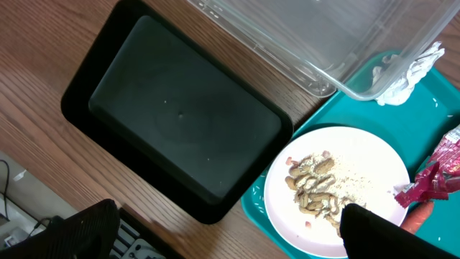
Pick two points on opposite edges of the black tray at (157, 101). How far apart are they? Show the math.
True size: about 27.3 cm
Edge pixels: (90, 49), (255, 178)
Size in the image = sqrt((255 - 90)^2 + (178 - 49)^2) = 209 px
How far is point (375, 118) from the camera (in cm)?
30.7
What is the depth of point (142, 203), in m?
0.37
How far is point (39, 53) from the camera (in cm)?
34.2
